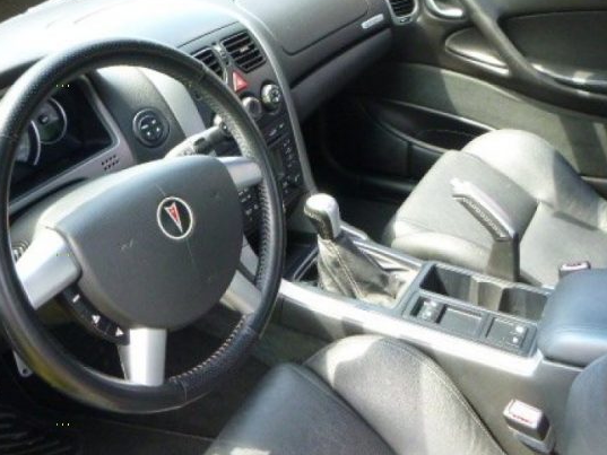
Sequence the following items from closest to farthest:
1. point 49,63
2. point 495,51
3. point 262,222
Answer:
point 49,63
point 262,222
point 495,51

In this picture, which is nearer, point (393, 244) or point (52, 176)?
point (52, 176)

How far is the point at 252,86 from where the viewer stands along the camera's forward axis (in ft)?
6.39

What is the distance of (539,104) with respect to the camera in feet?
8.15

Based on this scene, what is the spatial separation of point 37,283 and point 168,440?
37.5 inches

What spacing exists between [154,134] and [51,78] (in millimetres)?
537

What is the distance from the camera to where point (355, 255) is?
172 cm

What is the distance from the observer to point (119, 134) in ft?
5.07

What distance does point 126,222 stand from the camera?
1099 mm

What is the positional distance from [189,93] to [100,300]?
74cm

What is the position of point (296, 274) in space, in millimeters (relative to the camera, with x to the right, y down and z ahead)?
(-15, 103, 1847)

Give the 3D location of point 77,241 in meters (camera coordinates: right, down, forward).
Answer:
(-0.28, 0.02, 1.06)

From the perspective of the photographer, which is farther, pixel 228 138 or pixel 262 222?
pixel 228 138

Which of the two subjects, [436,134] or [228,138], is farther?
[436,134]

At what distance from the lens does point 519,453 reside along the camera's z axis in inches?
55.9

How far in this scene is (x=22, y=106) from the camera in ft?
3.35

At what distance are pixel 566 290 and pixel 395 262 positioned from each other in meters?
0.48

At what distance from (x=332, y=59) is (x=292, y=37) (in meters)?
0.21

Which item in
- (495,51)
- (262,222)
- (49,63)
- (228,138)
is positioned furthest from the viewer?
(495,51)

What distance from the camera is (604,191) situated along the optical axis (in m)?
2.44

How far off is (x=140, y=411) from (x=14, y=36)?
81 cm

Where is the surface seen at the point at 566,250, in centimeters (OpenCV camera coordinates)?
(61, 5, 199)

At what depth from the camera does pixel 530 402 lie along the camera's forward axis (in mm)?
1378
